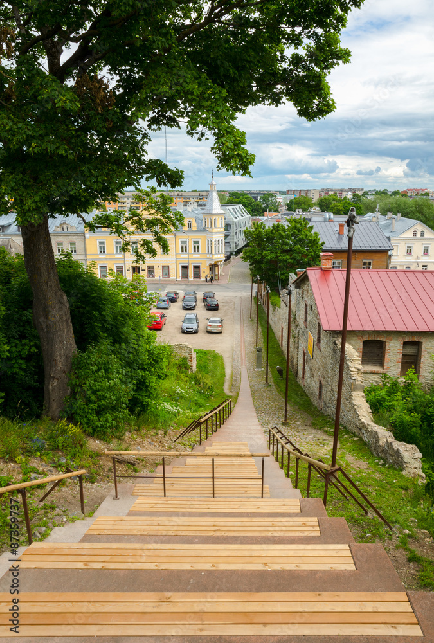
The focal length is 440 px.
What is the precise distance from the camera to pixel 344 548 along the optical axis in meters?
5.59

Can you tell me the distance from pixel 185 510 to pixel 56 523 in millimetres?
2136

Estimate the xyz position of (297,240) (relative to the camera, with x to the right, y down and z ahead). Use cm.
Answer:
(786, -789, 4291)

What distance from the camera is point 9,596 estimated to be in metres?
4.57

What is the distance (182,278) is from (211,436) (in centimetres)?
5452

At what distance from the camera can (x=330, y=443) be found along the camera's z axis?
16.1 metres

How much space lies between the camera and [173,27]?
9930mm

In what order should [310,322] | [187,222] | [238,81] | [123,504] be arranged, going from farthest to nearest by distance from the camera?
[187,222]
[310,322]
[238,81]
[123,504]

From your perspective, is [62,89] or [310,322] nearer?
[62,89]

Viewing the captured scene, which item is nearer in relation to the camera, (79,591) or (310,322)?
(79,591)

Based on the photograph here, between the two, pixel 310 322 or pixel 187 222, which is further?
pixel 187 222

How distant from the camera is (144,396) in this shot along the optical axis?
1473cm

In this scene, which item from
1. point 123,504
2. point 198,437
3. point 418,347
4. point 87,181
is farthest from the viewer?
point 418,347

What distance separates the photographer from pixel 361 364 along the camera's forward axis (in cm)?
2005

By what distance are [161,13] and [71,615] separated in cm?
1014

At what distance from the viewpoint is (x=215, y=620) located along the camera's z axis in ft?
13.9

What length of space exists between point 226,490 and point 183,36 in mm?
9998

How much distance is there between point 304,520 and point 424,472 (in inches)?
283

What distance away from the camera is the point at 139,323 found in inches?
564

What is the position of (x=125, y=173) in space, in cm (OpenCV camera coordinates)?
(-203, -325, 966)

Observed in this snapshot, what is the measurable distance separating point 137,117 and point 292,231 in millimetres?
35310

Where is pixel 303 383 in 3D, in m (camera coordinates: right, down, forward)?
(5.20, 3.74, 26.47)

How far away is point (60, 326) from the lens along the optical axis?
438 inches
